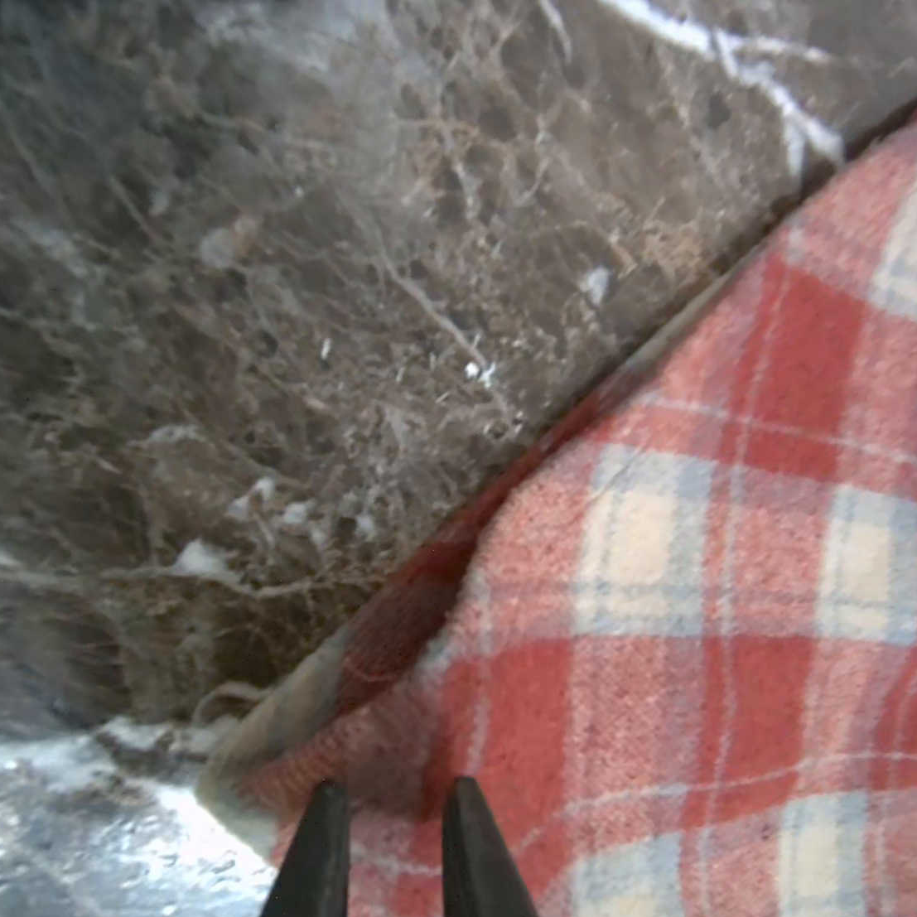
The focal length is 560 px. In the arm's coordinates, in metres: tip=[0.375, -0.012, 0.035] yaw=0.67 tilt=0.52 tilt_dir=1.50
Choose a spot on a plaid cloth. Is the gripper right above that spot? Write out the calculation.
Plaid cloth: at (801, 678)
Spot straight below the gripper: (343, 738)
Gap right in the image ≈ 0.139 m
Gap up in the image ≈ -0.005 m, ignoring height (the point only appears above the landing spot because of the viewpoint)
Image right, in the arm's axes = (cos(yaw), sin(yaw)) = (cos(0.67), sin(0.67)) = (0.784, 0.621)
Image up, in the arm's axes = (-sin(yaw), cos(yaw)) = (-0.621, 0.784)
Move = gap right · image right + gap up · image up = 0.139 · (0.784, 0.621) + (-0.005) · (-0.621, 0.784) = (0.112, 0.082) m
New position = tip + move = (0.375, -0.012) + (0.112, 0.082) = (0.487, 0.070) m
Distance to move = √(0.112² + 0.082²) = 0.139 m
Lined up (within 0.02 m)? 0.139 ≥ 0.02, so no
